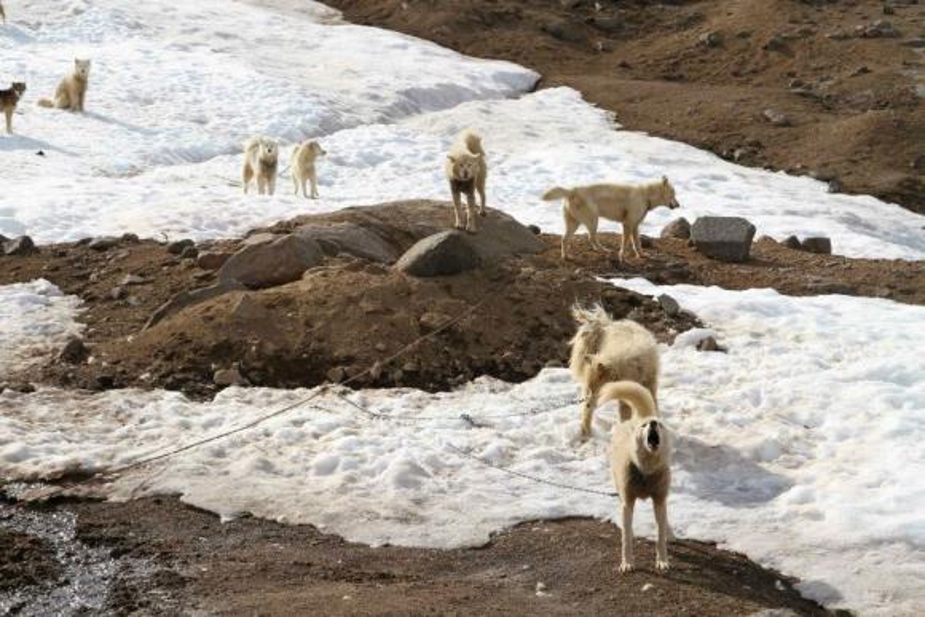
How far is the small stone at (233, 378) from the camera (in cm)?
1246.9
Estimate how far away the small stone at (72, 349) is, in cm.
1291.4
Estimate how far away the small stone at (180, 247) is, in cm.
1609.4
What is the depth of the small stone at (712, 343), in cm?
1332.0
